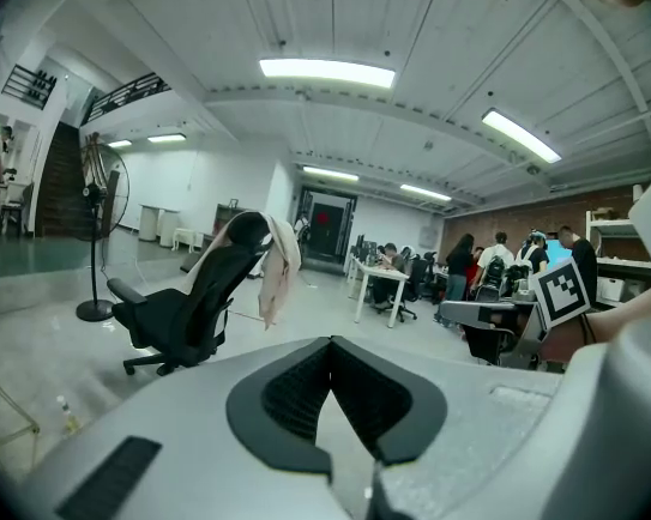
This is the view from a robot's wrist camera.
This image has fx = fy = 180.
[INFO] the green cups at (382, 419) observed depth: No green cups in view.
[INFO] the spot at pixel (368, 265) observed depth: 260 centimetres.
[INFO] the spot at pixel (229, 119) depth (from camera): 255 centimetres.
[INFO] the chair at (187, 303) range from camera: 62 centimetres.
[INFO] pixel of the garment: (275, 274)
